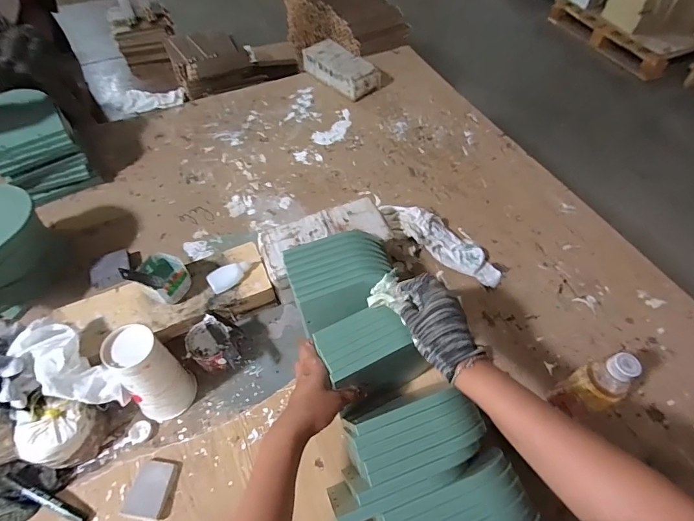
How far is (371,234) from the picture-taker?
26.38 inches

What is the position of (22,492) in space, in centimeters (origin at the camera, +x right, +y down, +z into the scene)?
(-43.4, 31.0, 51.4)

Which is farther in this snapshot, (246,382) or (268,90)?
(268,90)

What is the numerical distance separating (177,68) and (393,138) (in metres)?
1.58

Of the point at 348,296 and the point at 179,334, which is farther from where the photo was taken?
the point at 179,334

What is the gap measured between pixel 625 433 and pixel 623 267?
1.048 ft

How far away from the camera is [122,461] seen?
0.56 m

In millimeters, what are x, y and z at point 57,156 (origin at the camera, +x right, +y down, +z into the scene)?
(-594, -213, 786)

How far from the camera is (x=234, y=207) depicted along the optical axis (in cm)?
84.7

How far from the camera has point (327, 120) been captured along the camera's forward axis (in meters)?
1.02

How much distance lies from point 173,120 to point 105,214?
0.32 metres

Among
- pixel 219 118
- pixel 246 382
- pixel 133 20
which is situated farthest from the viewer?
pixel 133 20

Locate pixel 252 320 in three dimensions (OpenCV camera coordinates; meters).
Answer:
(-0.172, 0.109, 0.696)

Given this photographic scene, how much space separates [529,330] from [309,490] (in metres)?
0.45

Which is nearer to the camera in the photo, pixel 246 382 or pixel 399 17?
pixel 246 382

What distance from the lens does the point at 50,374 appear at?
0.49 metres

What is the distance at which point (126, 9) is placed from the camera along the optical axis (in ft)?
7.29

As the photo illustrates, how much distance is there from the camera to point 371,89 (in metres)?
1.07

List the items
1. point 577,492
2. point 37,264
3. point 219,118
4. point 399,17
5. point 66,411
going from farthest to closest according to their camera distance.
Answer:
point 399,17, point 219,118, point 37,264, point 66,411, point 577,492

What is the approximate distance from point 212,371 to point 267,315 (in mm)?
131

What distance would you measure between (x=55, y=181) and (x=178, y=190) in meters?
0.24

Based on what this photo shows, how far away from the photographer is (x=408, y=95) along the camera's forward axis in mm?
1075

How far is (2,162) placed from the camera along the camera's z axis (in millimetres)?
738
